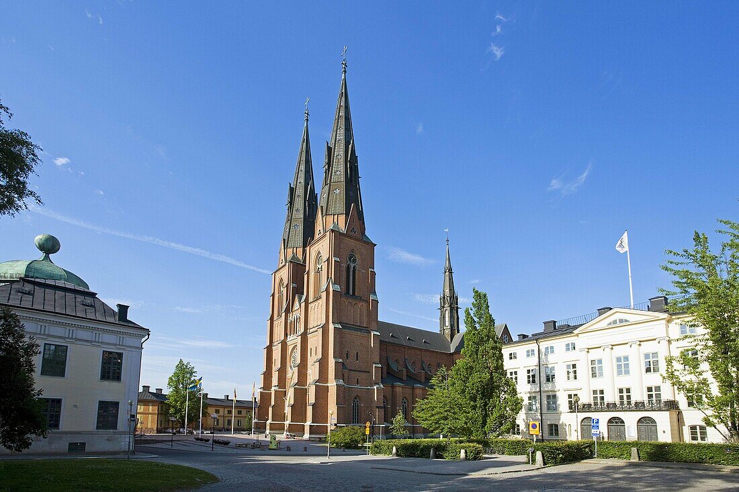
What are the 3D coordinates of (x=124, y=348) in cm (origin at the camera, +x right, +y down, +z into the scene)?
(-1809, 755, 3872)

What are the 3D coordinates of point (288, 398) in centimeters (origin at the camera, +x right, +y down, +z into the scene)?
(-986, 1857, 6381)

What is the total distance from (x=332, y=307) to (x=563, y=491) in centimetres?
4726

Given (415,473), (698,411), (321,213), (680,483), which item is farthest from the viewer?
(321,213)

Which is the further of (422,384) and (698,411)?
(422,384)

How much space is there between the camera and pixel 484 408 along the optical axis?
4050cm

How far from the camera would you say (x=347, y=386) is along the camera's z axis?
205 feet

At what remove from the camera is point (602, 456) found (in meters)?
33.4

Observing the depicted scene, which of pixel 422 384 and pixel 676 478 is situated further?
pixel 422 384

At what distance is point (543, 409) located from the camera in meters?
50.6

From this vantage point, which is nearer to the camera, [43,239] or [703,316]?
[703,316]

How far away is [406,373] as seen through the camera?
7912cm

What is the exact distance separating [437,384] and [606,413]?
1779 centimetres

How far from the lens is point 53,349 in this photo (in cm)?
3497

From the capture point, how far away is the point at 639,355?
4356 cm

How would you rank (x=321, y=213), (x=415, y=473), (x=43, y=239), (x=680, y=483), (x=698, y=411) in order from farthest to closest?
1. (x=321, y=213)
2. (x=43, y=239)
3. (x=698, y=411)
4. (x=415, y=473)
5. (x=680, y=483)

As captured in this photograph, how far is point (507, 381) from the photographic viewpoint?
41.5 metres

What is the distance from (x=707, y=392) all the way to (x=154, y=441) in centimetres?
5133

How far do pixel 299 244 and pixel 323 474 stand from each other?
55.1m

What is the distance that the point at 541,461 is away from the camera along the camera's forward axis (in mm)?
29328

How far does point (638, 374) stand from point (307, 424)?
114ft

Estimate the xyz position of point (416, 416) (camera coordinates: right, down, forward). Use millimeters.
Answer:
(5248, 18909, 58062)

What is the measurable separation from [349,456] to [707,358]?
79.1ft
